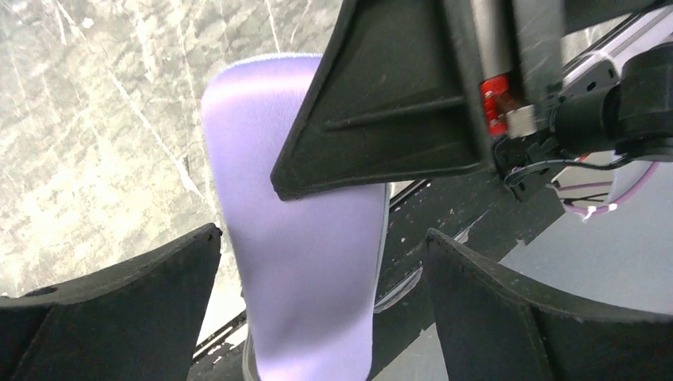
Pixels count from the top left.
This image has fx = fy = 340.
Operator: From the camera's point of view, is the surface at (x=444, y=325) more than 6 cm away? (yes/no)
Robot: Yes
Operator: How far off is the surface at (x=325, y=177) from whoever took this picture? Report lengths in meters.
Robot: About 0.128 m
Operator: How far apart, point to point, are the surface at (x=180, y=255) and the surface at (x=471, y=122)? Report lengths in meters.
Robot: About 0.099 m
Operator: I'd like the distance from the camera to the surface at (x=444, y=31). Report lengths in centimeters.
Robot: About 9.1 cm
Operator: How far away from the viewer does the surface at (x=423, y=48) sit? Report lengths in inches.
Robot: About 3.8 in
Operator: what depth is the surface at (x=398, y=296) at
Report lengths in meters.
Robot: About 0.323 m
